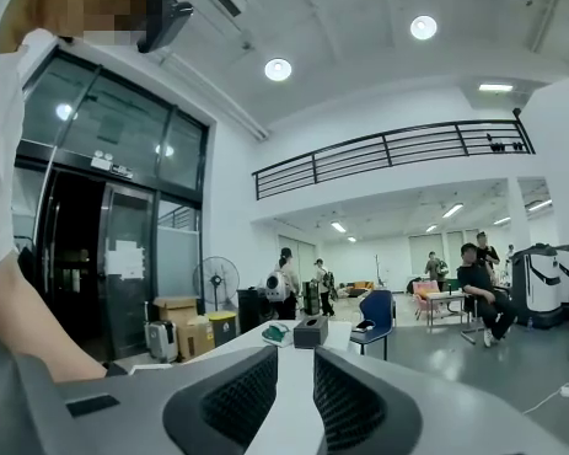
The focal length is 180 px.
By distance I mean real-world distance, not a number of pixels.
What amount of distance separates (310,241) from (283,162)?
3.699 meters

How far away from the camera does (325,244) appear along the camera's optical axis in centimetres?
742.2

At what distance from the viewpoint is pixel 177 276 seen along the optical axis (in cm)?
293.8

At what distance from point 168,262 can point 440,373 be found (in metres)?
4.029

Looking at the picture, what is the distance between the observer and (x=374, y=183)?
10.395ft

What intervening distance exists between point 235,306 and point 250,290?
0.562 meters

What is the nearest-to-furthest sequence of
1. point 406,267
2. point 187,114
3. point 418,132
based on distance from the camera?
point 418,132
point 187,114
point 406,267

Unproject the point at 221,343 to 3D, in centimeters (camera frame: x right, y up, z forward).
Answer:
(-94.2, -165.8, 230.7)

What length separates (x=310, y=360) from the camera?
593mm

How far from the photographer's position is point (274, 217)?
429.3 cm

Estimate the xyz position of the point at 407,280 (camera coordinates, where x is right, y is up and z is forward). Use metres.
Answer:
(4.548, -1.866, 5.817)

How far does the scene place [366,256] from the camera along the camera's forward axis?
21.221 feet

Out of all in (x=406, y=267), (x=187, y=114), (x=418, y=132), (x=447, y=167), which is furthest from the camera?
(x=406, y=267)

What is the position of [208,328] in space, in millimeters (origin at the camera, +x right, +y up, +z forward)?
(-1084, -1374, 2241)

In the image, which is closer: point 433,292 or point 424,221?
point 433,292

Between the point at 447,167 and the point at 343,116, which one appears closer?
the point at 447,167

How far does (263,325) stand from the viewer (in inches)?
44.27

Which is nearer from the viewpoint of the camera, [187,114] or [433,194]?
[433,194]

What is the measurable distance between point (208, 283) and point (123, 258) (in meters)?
1.499

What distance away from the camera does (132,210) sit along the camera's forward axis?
7.955ft

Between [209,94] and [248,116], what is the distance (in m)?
1.045

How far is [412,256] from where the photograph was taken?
615.5 cm

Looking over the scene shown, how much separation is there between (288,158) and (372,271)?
491.8 cm
